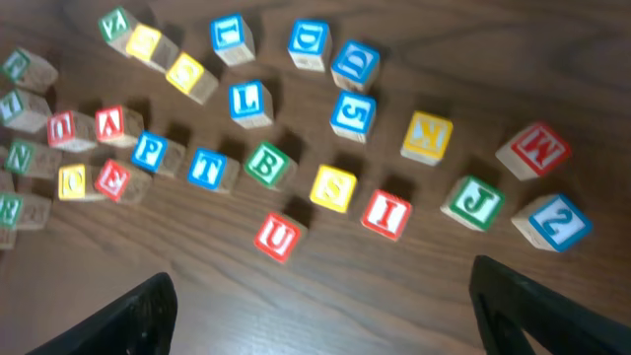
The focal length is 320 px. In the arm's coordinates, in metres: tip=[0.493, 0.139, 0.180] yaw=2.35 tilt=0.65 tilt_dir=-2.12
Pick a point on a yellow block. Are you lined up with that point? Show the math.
Yellow block: at (336, 181)
Where the gripper would land, going straight down: (351, 258)
Gap right in the image ~ -0.009 m
Gap up in the image ~ 0.061 m
Image right, in the arm's axes = (cos(yaw), sin(yaw)) = (cos(2.35), sin(2.35)) = (-0.703, 0.711)
Image up, in the arm's axes = (-sin(yaw), cos(yaw)) = (-0.711, -0.703)
Move = gap right * image right + gap up * image up = -0.009 * (-0.703, 0.711) + 0.061 * (-0.711, -0.703) = (-0.037, -0.049) m
Goal = tip + move = (0.493, 0.139) + (-0.037, -0.049) = (0.456, 0.090) m
Length of the move = sqrt((-0.037)**2 + (-0.049)**2) = 0.061 m
Lined up (within 0.02 m)? 0.061 >= 0.02, so no
